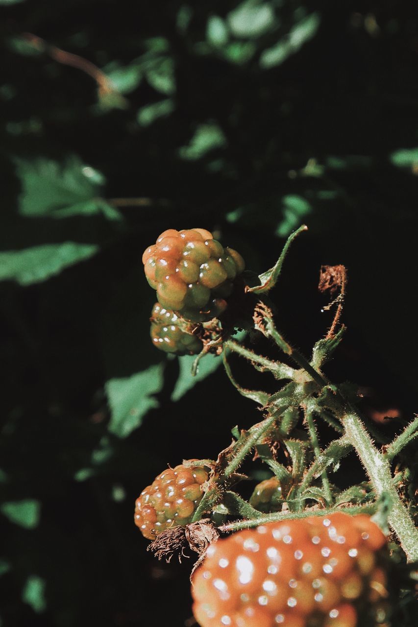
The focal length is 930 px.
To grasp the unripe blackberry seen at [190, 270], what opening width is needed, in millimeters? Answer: That'd be about 14mm.
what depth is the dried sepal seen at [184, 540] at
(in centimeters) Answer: Looks like 14.3cm.
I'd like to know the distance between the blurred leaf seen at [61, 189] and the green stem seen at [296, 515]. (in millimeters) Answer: Around 139mm.
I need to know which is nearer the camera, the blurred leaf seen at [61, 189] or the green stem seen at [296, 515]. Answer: Looks like the green stem.
